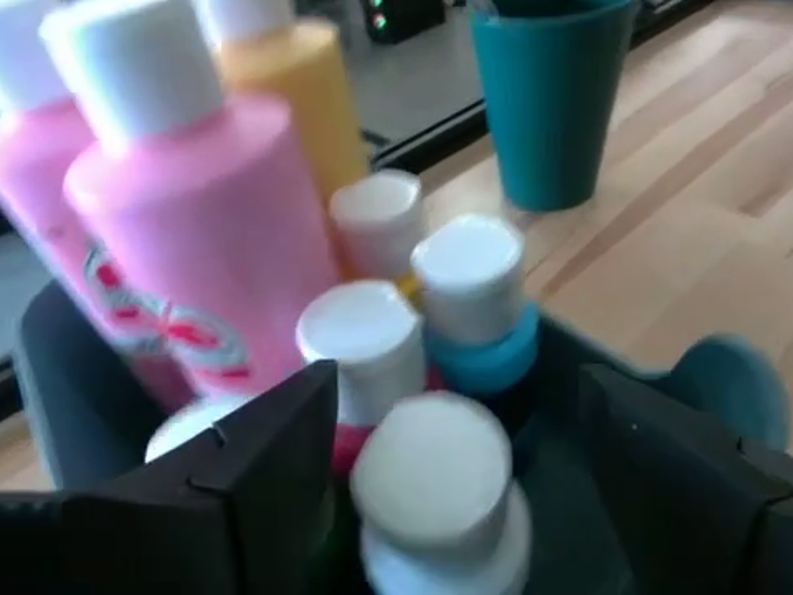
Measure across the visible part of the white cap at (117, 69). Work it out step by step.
Actual span ≈ 2.6 cm
Edge pixels: (70, 87), (202, 38)
Span in pixels = √((202 - 70)² + (87 - 38)²) = 141 px
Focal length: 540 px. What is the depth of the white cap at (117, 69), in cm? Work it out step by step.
Distance from the camera = focal length · actual span / span in pixels = 540 · 2.6 / 141 = 10.0 cm
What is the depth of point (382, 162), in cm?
34.5
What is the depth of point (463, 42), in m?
3.086
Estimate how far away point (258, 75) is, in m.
0.138
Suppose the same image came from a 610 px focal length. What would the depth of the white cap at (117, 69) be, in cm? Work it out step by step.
Distance from the camera = focal length · actual span / span in pixels = 610 · 2.6 / 141 = 11.2 cm
